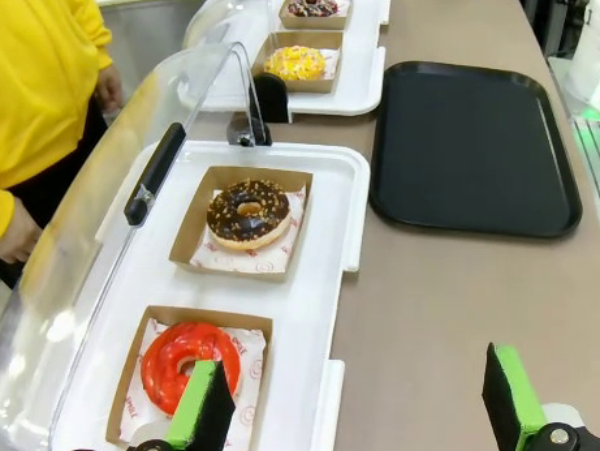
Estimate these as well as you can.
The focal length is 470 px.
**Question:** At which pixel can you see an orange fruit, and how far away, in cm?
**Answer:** The camera can't see the orange fruit from here.

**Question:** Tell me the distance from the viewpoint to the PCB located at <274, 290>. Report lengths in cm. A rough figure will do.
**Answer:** No PCB in view, so I can't say.

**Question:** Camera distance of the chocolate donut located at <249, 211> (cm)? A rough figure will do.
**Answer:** I'd say 52 cm.

